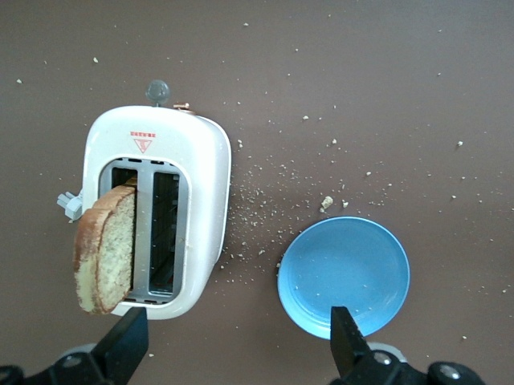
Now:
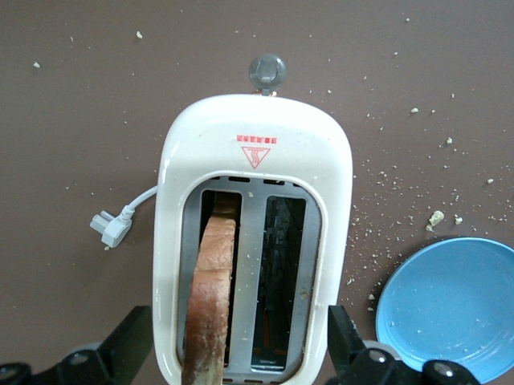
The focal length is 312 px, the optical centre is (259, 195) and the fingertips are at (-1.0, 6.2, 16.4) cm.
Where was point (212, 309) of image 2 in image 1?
[92, 227]
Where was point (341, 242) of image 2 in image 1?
[205, 204]
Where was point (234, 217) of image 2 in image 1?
[135, 186]
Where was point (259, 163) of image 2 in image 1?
[145, 149]
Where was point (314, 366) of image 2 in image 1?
[190, 291]
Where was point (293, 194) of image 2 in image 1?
[170, 171]
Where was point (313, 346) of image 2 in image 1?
[188, 276]
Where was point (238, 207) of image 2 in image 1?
[136, 179]
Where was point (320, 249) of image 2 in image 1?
[188, 207]
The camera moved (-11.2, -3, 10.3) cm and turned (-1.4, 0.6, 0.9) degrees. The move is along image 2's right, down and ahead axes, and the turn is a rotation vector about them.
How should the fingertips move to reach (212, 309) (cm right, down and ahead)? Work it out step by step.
Match in image 1: (92, 227)
Lens distortion: small
Without the rotation = (92, 227) rotated by (1.4, -0.6, -0.9) degrees = (89, 222)
Shift in x = 89 − 212 = -123 px
Pixels from centre = 89 − 259 = -170 px
Depth = (focal length × move right − pixels from centre × move ahead) ÷ shift = (312 × (-11.2) − (-170) × 10.3) ÷ (-123) = (-3494.4 − (-1751)) ÷ (-123) = -1743.4 ÷ (-123) = 14.2 cm
Right of the camera = (x − centre x) × depth ÷ focal length = (212 − 259) × 14.2 ÷ 312 = -2.1 cm
Down from the camera = (y − centre y) × depth ÷ focal length = (309 − 195) × 14.2 ÷ 312 = 5.2 cm
From the fingertips = (right, down, depth) − fingertips = (-2.1, 5.2, 14.2) − (-1.0, 6.2, 16.4) = (-1.1, -1.0, -2.2) cm
Would the fingertips close on that exact spot? maybe
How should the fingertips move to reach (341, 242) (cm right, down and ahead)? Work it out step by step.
Match in image 1: (205, 204)
Lens distortion: small
Without the rotation = (205, 204) rotated by (1.4, -0.6, -0.9) degrees = (202, 197)
Shift in x = 202 − 341 = -139 px
Pixels from centre = 202 − 259 = -57 px
Depth = (focal length × move right − pixels from centre × move ahead) ÷ shift = (312 × (-11.2) − (-57) × 10.3) ÷ (-139) = (-3494.4 − (-587.1)) ÷ (-139) = -2907.3 ÷ (-139) = 20.9 cm
Right of the camera = (x − centre x) × depth ÷ focal length = (341 − 259) × 20.9 ÷ 312 = 5.5 cm
Down from the camera = (y − centre y) × depth ÷ focal length = (242 − 195) × 20.9 ÷ 312 = 3.1 cm
From the fingertips = (right, down, depth) − fingertips = (5.5, 3.1, 20.9) − (-1.0, 6.2, 16.4) = (6.5, -3.1, 4.5) cm
Would the fingertips close on that exact spot? no
